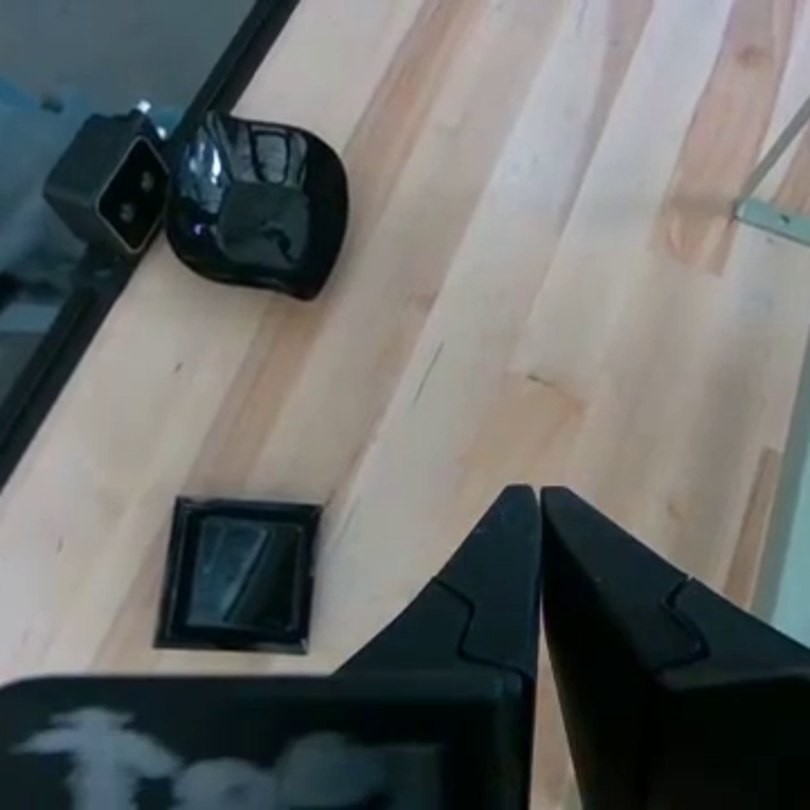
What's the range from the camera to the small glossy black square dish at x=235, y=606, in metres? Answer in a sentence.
Looking through the camera, the small glossy black square dish at x=235, y=606 is about 0.304m away.
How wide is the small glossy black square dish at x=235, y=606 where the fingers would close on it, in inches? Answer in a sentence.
The real width of the small glossy black square dish at x=235, y=606 is roughly 2.4in.
